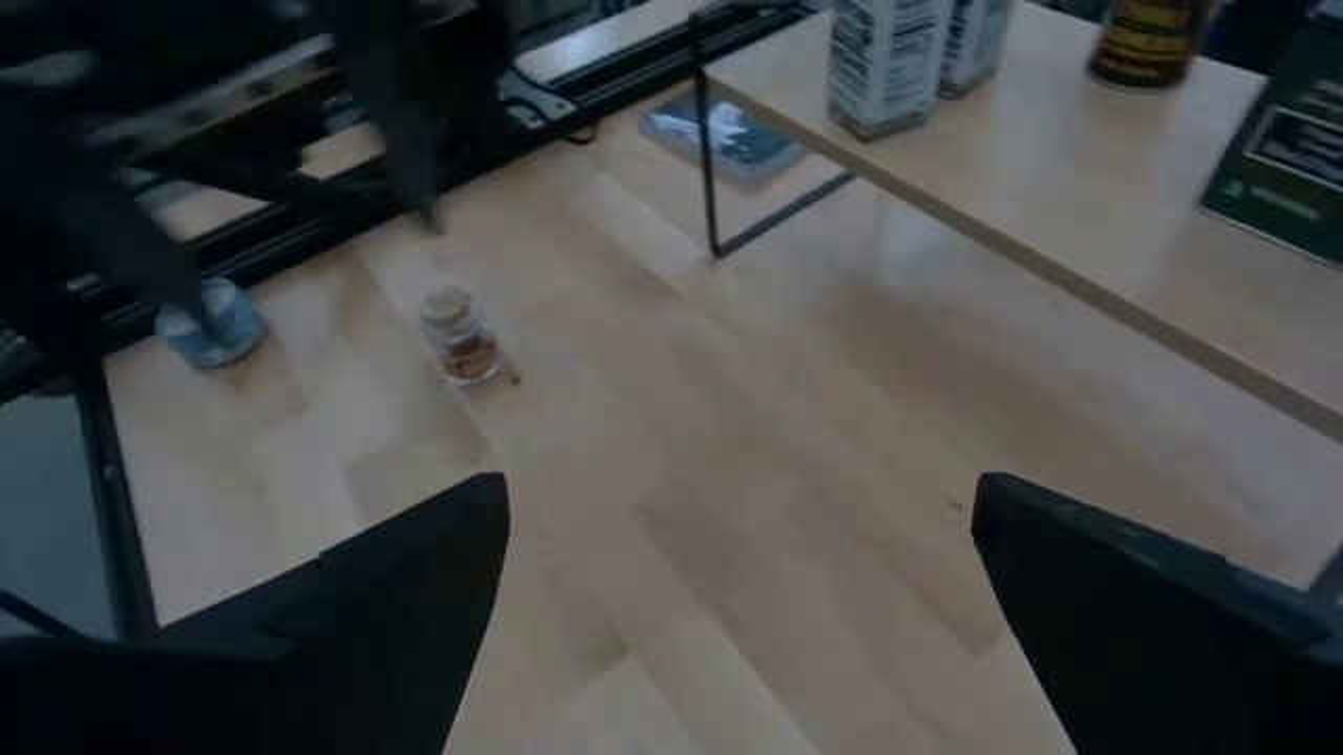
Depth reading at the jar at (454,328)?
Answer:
17.2 inches
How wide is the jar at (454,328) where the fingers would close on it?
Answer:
1.4 inches
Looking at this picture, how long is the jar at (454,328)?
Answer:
2.6 inches
